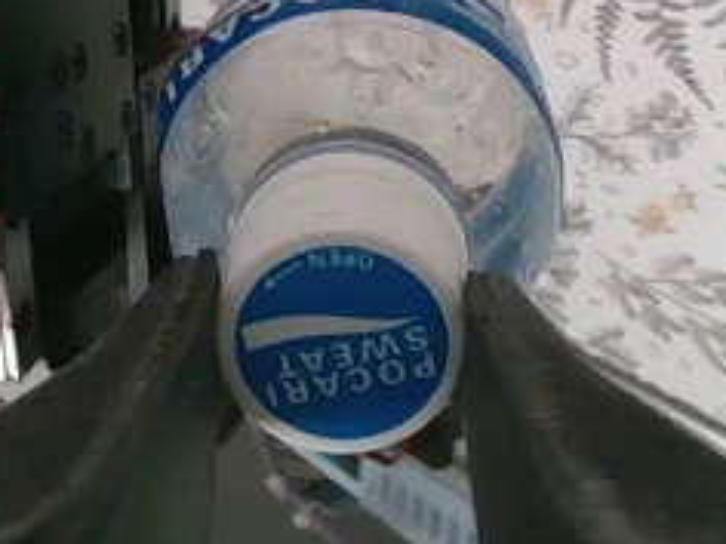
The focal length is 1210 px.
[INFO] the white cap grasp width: 26 mm
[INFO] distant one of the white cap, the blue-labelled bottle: the blue-labelled bottle
